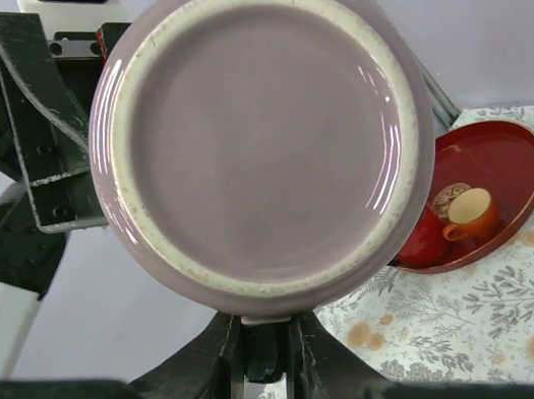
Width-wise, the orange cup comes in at 64 millimetres.
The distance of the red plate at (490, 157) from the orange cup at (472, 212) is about 172 millimetres.
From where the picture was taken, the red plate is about 719 millimetres away.
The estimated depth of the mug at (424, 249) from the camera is 651 millimetres.
